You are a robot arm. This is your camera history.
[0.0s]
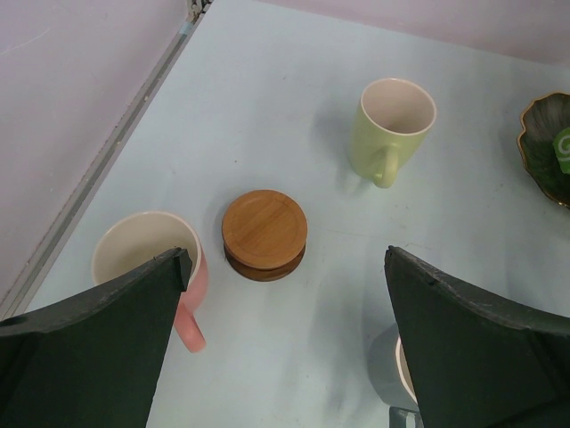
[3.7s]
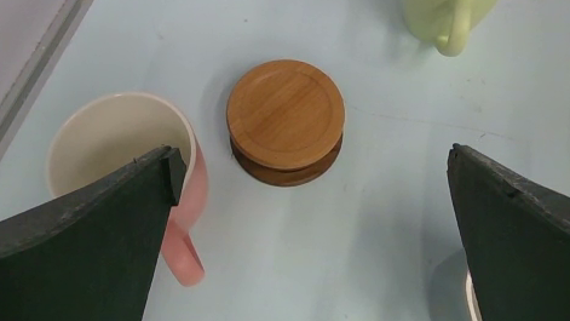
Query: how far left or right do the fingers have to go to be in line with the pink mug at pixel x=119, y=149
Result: Looks like 12.8 cm left.
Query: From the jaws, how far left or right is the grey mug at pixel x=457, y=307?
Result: Something like 7.7 cm right.
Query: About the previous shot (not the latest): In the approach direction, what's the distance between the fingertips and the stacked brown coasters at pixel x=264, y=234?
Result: 13.5 cm from the fingertips.
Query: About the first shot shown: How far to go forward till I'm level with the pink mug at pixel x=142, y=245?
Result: Something like 9.5 cm.
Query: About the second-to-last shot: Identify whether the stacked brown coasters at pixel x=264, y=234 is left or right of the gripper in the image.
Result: Going by the photo, left.
